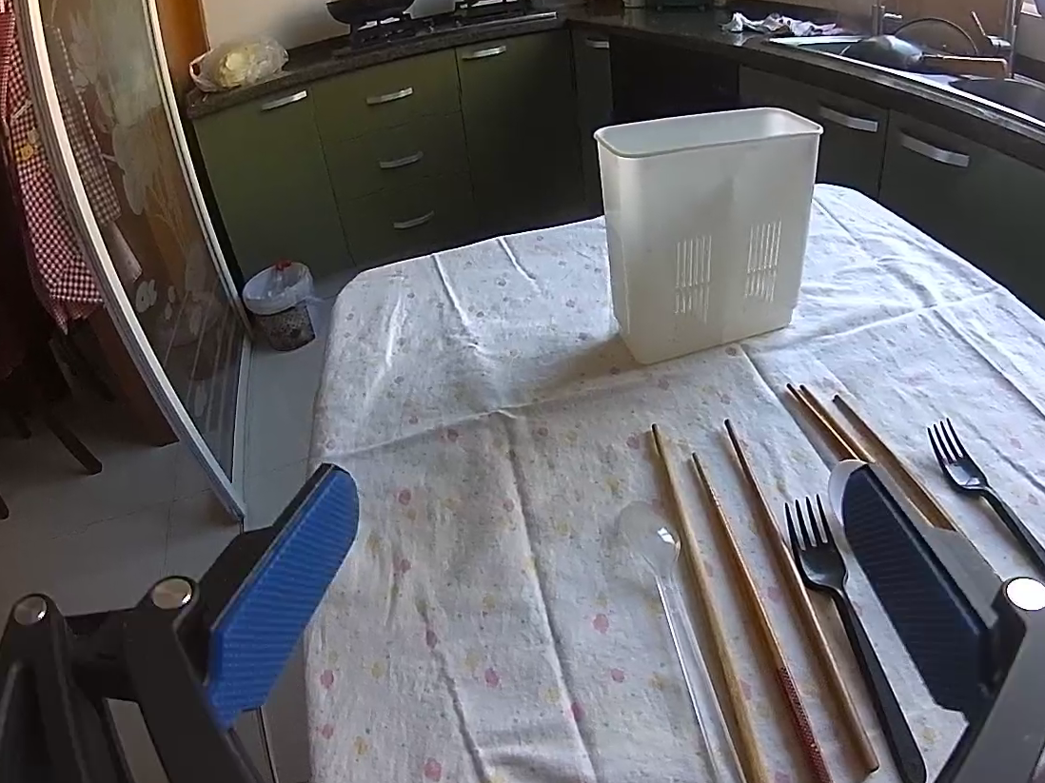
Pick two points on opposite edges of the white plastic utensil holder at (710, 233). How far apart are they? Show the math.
Physical span ≈ 16.8 cm
Edge pixels: (705, 113), (728, 344)
Span in pixels = √((728 - 705)² + (344 - 113)²) = 232 px
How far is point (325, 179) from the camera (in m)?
1.724
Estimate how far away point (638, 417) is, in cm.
37.6
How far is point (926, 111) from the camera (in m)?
0.755
